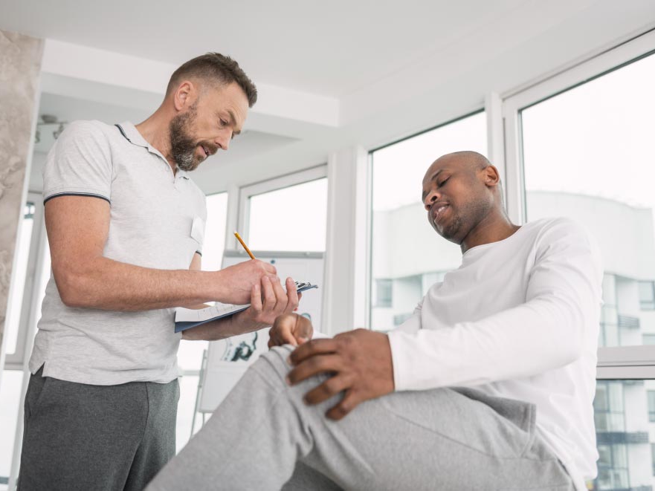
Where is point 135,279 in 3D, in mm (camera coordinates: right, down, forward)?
(-400, 71, 1278)

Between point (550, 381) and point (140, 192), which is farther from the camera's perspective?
point (140, 192)

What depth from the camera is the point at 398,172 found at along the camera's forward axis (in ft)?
14.0

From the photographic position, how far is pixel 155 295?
4.24ft

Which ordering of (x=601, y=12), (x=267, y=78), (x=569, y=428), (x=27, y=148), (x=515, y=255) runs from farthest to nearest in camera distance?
(x=267, y=78) > (x=27, y=148) > (x=601, y=12) > (x=515, y=255) > (x=569, y=428)

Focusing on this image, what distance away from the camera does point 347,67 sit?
3.76 meters

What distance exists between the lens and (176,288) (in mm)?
1295

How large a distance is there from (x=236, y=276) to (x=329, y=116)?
9.64ft

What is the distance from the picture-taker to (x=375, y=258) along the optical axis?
4.35m

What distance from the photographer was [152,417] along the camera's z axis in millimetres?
1419

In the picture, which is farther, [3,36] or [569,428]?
[3,36]

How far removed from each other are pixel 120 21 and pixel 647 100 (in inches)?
107

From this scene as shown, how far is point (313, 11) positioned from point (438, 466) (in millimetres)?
2825

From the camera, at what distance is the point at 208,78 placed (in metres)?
1.77

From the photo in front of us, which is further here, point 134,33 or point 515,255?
point 134,33

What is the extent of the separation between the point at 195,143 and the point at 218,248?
360cm

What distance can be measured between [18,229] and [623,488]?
3.13 meters

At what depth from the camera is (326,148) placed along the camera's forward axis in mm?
4523

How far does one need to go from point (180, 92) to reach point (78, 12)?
6.37 ft

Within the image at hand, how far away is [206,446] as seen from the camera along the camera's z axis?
76 cm

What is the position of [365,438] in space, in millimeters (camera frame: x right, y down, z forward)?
(50, 255, 810)

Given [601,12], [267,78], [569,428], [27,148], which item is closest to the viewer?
[569,428]

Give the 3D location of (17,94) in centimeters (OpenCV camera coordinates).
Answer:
(-168, -82, 333)
